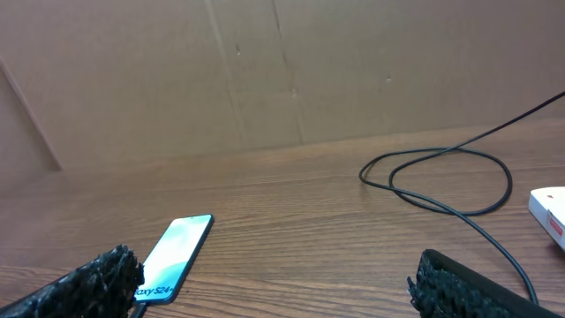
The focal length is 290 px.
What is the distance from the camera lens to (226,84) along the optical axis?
65.2 cm

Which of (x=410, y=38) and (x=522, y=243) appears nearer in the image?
(x=522, y=243)

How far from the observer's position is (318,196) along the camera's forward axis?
458 mm

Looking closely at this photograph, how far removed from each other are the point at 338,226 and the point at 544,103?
0.424m

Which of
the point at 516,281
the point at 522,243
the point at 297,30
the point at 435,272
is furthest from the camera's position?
the point at 297,30

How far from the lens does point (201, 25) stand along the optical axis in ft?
1.994

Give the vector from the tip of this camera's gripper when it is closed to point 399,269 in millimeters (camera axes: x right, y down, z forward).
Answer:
(126, 83, 205)

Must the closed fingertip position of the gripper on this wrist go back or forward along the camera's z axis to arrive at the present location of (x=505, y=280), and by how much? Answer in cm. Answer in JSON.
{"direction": "forward", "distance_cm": 16.7}

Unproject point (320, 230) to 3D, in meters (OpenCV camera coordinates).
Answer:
(0.056, 0.097, 0.385)

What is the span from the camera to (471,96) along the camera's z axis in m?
0.527

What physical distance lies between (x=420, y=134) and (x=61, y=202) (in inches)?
32.92

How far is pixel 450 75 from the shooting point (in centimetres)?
52.2

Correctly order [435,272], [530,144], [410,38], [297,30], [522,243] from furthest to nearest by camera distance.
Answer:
[297,30]
[410,38]
[530,144]
[522,243]
[435,272]

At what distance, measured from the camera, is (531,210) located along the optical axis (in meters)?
0.318

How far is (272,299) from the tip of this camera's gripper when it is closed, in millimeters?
241

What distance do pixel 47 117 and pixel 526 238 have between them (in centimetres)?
113.4

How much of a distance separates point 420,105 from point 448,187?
0.711 ft

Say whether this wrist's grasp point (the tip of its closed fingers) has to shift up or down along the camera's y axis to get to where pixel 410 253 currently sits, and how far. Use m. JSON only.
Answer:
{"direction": "down", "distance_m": 0.071}

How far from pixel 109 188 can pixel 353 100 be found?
24.02 inches

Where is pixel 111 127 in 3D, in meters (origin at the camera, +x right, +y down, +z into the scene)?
(-0.476, -0.085, 0.806)

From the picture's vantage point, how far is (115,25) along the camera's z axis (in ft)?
2.180

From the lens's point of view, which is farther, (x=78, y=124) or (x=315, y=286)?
(x=78, y=124)

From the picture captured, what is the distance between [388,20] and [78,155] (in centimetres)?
94.6

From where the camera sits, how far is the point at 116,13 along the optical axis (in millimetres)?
652

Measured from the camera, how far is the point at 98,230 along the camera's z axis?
52.4 centimetres

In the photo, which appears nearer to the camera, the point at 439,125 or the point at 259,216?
the point at 259,216

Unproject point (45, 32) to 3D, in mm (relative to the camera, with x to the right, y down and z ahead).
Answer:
(-603, -323, 729)
